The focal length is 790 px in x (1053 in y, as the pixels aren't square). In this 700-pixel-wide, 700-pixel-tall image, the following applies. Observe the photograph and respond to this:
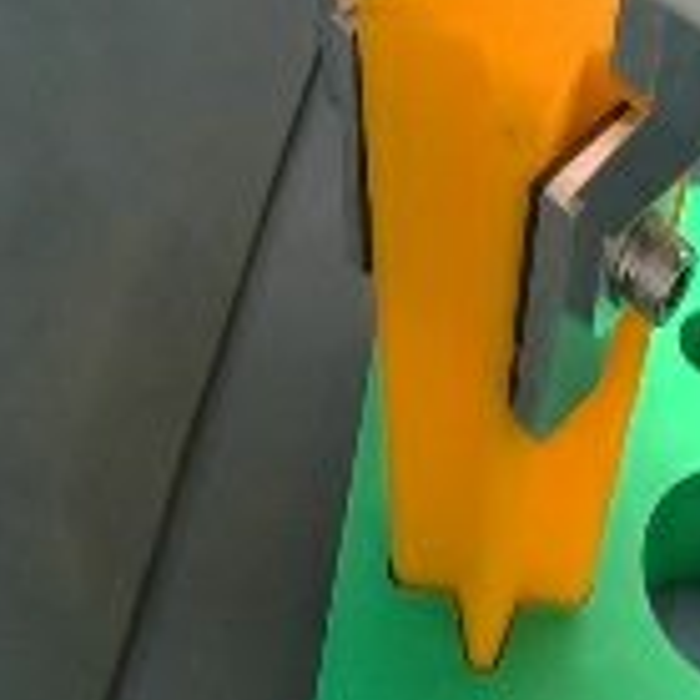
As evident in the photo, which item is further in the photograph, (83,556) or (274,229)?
(274,229)

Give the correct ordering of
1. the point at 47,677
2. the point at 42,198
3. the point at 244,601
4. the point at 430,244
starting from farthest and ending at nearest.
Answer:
the point at 42,198 > the point at 244,601 > the point at 47,677 > the point at 430,244

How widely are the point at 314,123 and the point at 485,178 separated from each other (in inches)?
11.32

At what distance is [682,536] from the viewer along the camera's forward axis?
0.237 meters

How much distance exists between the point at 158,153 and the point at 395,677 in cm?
20.7

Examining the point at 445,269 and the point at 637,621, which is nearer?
the point at 445,269

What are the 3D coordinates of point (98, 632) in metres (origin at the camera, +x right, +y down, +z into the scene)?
(-0.084, 0.071, 0.267)

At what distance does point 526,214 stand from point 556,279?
0.010m

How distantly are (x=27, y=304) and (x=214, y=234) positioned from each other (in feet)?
0.286

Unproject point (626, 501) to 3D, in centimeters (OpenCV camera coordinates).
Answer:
(8.0, 3.3, 22.1)

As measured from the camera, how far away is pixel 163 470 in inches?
11.84

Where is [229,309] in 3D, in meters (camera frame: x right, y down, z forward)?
(-0.051, -0.012, 0.345)

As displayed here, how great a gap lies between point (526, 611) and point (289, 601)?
0.326ft

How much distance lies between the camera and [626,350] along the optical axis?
150mm

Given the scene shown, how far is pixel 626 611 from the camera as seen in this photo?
0.668ft

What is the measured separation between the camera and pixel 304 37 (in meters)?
0.429

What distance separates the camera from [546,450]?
0.546 ft

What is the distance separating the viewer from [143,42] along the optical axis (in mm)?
355

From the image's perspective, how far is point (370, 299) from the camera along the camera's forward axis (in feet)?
1.134

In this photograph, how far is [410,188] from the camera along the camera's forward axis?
0.463 ft

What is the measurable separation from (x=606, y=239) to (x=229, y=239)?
0.827 feet

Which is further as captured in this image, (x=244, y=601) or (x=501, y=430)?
(x=244, y=601)

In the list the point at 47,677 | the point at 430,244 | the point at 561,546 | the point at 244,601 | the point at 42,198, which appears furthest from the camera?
the point at 42,198
